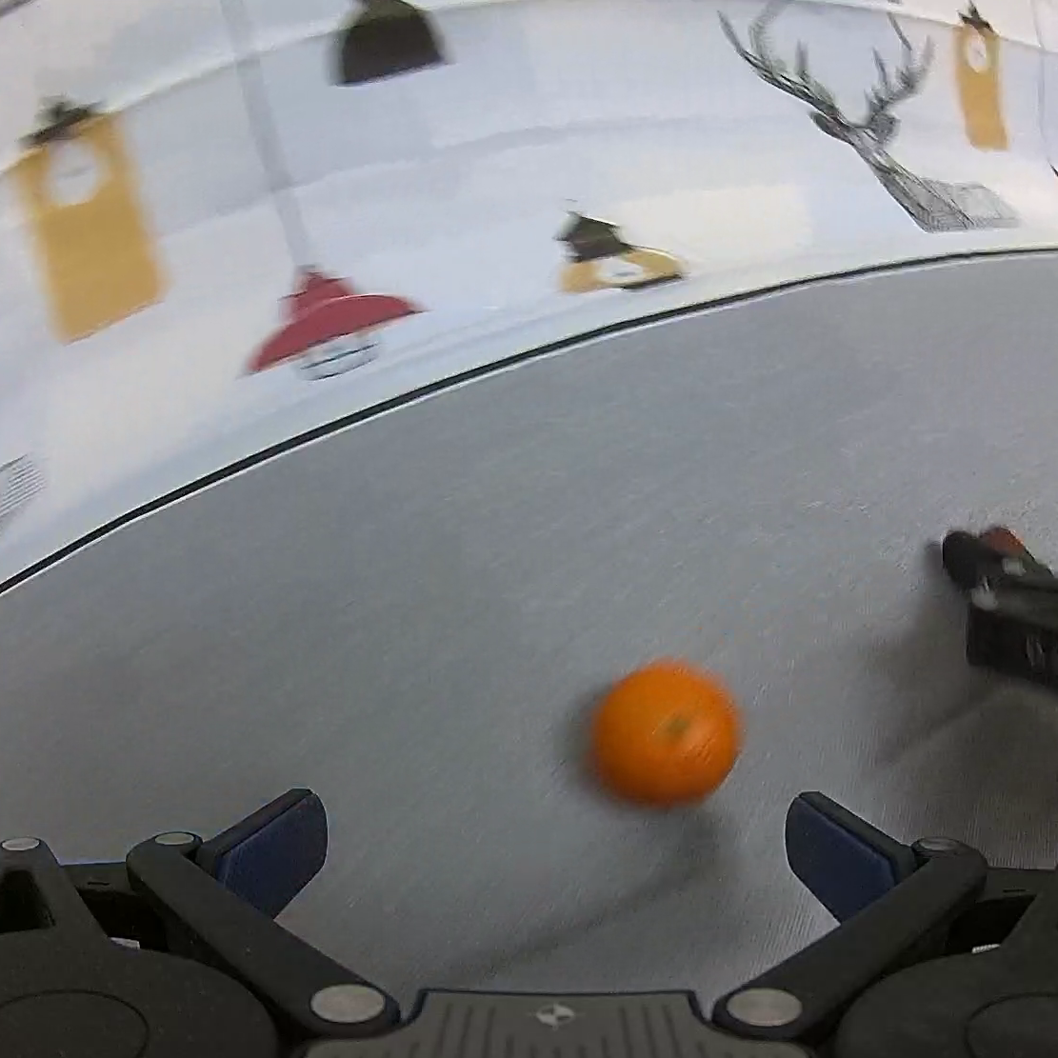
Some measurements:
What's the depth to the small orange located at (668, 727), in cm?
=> In camera coordinates, the small orange located at (668, 727) has a depth of 17 cm.
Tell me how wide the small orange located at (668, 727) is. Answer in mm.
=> The small orange located at (668, 727) is roughly 38 mm across.
